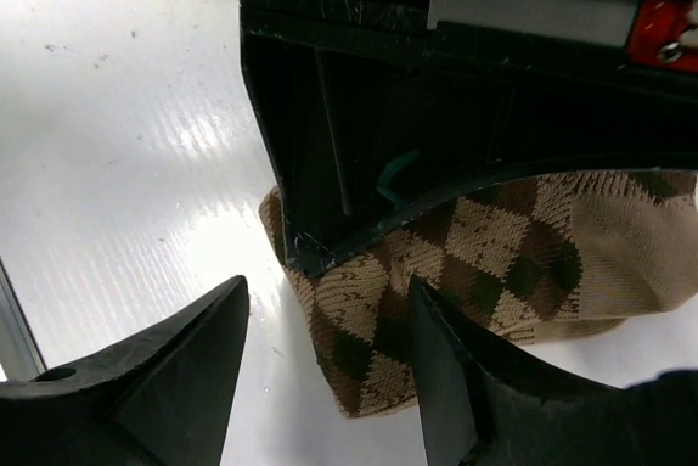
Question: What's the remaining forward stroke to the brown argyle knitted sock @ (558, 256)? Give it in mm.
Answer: about 14 millimeters

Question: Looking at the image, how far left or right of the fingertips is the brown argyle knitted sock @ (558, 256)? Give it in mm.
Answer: 77 millimeters to the right

